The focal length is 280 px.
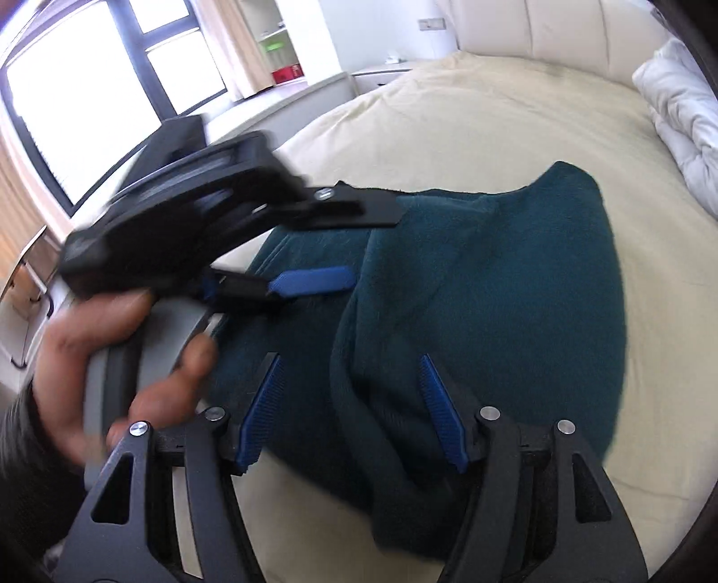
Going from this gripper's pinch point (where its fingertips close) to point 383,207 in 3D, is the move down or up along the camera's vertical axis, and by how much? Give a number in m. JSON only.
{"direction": "up", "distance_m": 0.073}

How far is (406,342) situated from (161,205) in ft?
0.45

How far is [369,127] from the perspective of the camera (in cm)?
44.0

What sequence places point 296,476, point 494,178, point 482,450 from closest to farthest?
point 482,450, point 296,476, point 494,178

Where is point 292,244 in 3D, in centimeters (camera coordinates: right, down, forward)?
(-5.3, -4.0, 24.1)

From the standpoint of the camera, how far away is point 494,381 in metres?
0.13

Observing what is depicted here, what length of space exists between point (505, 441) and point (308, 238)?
8.50 inches

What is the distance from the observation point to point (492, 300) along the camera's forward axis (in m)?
0.16

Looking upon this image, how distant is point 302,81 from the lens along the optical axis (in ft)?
4.84

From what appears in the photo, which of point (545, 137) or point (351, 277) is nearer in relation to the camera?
point (351, 277)

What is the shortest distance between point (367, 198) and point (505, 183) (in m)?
0.23

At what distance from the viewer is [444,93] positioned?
516mm

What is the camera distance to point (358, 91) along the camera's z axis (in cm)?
143.3

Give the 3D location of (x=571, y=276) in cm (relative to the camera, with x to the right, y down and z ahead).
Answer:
(14.8, -0.9, 14.6)

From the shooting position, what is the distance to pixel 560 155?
279 millimetres

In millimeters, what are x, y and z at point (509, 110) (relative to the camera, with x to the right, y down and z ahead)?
(306, -351, 398)

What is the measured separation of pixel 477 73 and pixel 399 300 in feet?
3.06

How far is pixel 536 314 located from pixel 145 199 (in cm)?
20.5

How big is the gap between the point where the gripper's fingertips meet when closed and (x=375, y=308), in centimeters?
4.9

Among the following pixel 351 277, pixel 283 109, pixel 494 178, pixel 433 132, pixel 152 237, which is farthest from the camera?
pixel 283 109

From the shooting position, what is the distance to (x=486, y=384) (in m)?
0.13

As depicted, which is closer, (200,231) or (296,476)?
(200,231)

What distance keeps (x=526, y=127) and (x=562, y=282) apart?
37.2 cm

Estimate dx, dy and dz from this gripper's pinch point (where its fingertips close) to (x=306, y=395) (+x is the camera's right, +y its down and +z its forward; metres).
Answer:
(-0.030, 0.030, 0.036)

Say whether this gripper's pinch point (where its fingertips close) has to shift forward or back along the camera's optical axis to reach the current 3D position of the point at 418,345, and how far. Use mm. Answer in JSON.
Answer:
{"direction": "forward", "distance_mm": 24}

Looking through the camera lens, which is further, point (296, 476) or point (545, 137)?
point (545, 137)

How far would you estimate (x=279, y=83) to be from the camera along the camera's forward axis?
1659mm
